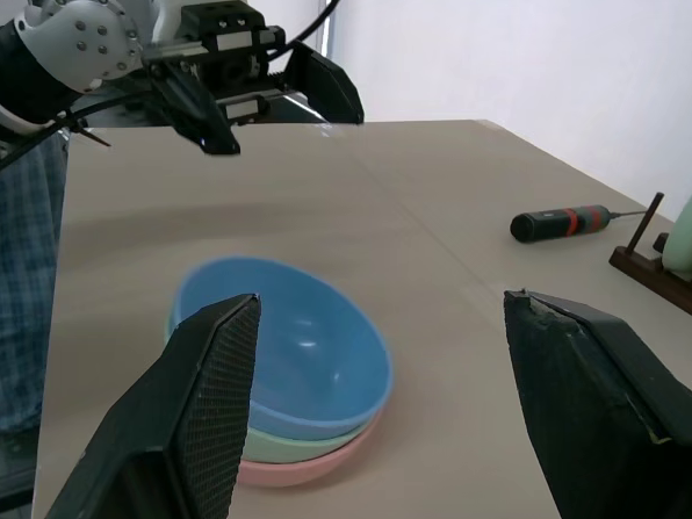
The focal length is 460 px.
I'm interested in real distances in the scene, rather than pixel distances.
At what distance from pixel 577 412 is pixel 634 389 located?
11 millimetres

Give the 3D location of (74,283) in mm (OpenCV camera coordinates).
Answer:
(-234, 21, 390)

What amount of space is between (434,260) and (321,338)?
217 mm

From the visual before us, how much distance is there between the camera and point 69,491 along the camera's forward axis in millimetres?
56

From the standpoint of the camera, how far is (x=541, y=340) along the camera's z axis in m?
0.08

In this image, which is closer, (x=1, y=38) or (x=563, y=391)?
(x=563, y=391)

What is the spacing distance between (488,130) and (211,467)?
35.16 inches

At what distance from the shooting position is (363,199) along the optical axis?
59.7cm

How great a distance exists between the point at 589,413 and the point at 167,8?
289mm

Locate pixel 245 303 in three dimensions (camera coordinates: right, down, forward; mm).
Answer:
(-21, 9, 96)

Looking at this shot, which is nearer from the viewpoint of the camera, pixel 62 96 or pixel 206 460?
pixel 206 460

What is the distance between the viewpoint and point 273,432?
0.23 meters

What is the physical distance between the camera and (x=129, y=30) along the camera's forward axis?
274 mm

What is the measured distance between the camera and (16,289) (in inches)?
33.99

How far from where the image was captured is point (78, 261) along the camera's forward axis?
16.20 inches

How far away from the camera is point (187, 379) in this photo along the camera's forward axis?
6.6 cm

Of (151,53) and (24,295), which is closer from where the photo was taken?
(151,53)

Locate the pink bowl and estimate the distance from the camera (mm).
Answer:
[281, 473], 248 mm
